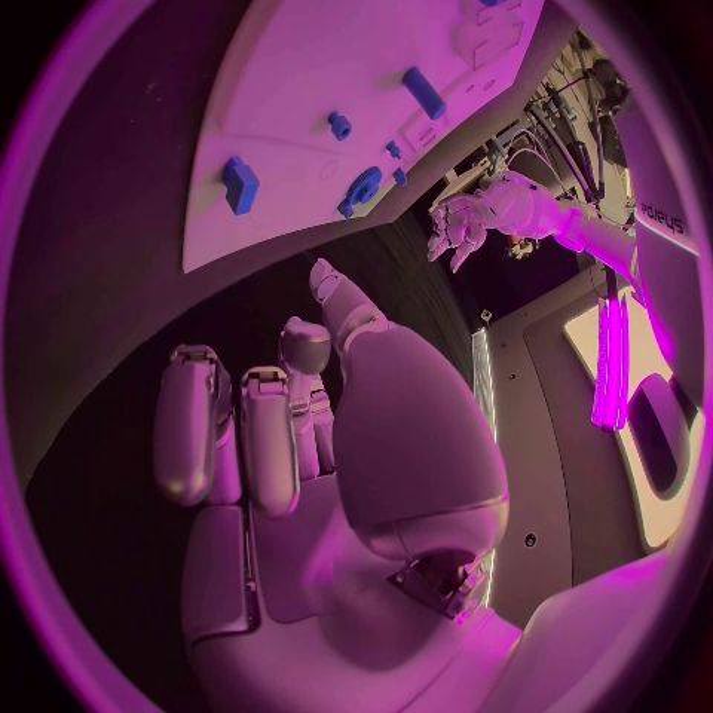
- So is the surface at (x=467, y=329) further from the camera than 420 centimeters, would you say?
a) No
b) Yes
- a
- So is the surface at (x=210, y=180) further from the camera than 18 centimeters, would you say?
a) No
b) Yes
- a
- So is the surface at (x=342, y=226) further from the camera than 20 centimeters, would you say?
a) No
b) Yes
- b
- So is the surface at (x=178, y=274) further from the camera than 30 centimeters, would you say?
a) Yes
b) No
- b
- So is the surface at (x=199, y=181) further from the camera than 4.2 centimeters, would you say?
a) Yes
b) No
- a
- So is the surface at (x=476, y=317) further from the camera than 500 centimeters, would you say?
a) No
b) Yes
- a
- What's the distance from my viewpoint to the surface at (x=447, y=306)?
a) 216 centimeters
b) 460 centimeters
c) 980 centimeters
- a
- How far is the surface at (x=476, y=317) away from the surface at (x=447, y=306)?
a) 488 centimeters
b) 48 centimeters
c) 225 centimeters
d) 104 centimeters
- d
